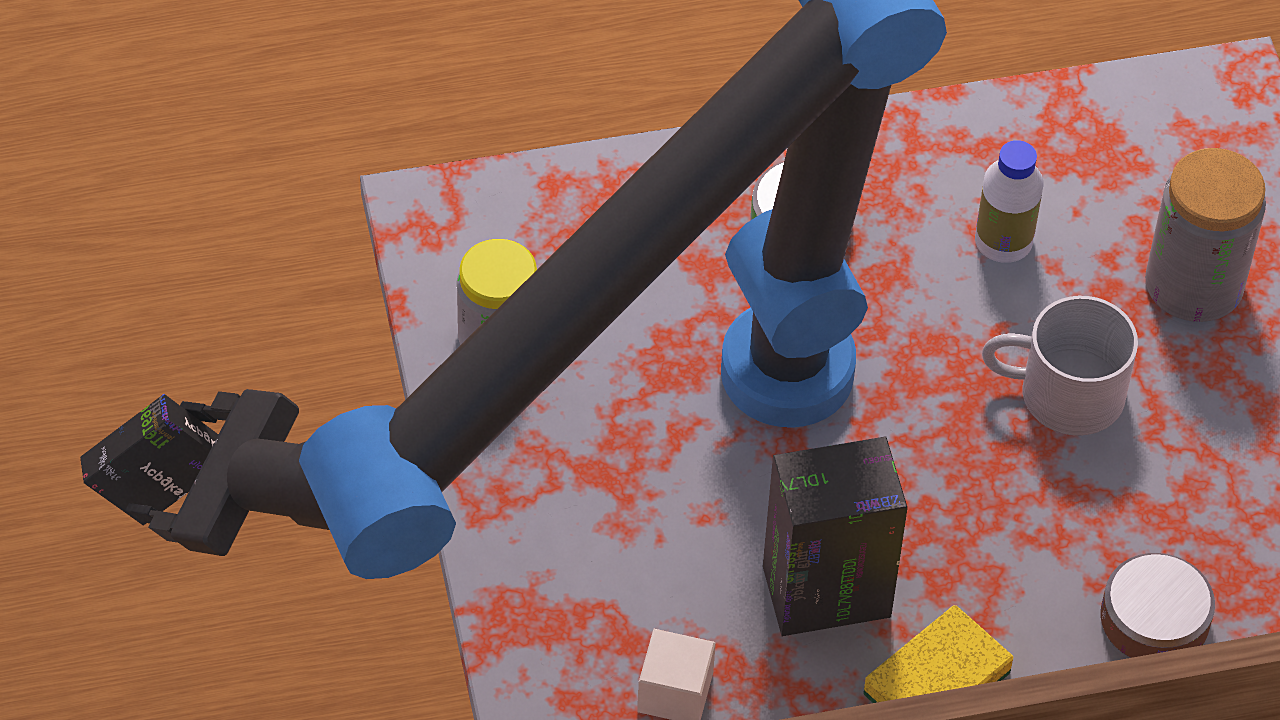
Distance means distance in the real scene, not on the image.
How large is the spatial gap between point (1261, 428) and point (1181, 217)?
18.5 cm

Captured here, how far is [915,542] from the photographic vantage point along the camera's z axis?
2.99 meters

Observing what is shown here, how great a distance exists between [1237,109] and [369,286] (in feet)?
3.85

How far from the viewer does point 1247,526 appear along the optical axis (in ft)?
9.86

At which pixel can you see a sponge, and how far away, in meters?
(940, 660), 2.901 meters

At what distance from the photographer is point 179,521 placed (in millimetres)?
2736

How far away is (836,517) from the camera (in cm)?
281.3

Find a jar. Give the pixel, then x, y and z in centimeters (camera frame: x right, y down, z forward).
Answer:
[1206,235], at (45.0, -9.9, 302.1)

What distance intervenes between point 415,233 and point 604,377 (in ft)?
0.70

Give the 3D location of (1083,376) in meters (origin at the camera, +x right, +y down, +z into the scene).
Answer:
(0.359, 0.013, 3.081)

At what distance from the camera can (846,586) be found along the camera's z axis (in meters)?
2.90

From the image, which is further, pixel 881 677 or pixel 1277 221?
pixel 1277 221

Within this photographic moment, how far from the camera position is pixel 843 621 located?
2.94 m

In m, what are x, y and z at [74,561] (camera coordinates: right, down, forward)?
(-0.578, 0.206, 3.888)

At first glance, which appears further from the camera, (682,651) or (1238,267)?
(1238,267)

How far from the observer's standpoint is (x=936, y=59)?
14.091 feet

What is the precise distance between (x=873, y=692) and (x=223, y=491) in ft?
1.74

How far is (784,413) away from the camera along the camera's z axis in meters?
3.03
